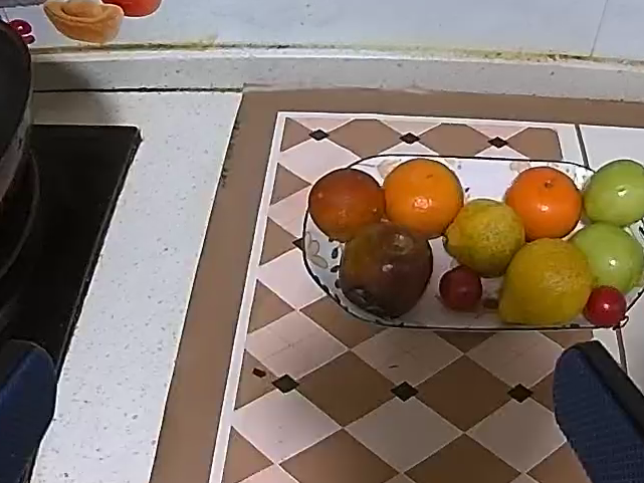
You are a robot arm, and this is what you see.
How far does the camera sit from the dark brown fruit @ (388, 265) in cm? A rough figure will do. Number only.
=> 40
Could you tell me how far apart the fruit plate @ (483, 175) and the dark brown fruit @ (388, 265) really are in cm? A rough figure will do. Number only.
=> 15
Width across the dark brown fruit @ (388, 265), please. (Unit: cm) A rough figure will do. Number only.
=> 6
